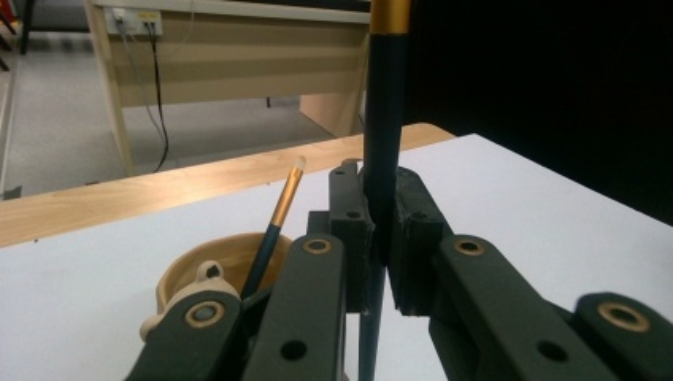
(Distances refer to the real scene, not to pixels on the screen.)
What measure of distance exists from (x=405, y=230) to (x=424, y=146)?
0.464m

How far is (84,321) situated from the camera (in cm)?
21.6

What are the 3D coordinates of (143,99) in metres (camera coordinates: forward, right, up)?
(1.329, -0.746, 0.355)

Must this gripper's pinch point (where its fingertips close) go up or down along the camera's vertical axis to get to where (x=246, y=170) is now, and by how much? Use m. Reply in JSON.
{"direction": "up", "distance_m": 0.027}

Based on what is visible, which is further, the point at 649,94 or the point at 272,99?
the point at 272,99

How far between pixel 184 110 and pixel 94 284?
2.175 metres

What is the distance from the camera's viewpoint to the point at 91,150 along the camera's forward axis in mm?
1688

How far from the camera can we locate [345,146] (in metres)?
0.523

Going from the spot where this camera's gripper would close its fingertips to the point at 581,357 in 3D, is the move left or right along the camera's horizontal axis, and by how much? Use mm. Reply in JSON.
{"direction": "right", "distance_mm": 24}

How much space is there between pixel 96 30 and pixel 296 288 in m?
1.542

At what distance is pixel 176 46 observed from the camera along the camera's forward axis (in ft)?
4.255

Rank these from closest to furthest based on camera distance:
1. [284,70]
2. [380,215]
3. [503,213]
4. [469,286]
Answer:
[469,286] → [380,215] → [503,213] → [284,70]

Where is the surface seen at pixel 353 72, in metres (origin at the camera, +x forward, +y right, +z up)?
(1.825, 0.091, 0.628)

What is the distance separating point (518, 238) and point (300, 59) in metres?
1.477

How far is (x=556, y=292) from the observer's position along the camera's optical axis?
0.298 meters

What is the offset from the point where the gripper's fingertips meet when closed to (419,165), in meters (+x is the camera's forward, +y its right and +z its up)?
(0.354, 0.103, 0.035)

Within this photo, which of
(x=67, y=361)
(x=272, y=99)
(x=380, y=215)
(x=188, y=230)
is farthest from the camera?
(x=272, y=99)

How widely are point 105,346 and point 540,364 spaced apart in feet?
0.785

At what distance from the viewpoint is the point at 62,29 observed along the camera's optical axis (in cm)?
272.5

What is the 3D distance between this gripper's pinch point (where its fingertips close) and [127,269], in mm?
225

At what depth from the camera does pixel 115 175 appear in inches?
60.72

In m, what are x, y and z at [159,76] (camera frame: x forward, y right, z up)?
(1.297, -0.668, 0.431)

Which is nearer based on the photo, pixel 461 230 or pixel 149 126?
pixel 461 230

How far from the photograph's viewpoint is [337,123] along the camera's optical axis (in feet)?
6.778

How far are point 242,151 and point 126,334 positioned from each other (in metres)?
1.699

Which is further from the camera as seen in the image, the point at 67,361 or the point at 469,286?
the point at 67,361

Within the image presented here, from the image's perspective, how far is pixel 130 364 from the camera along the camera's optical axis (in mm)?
198
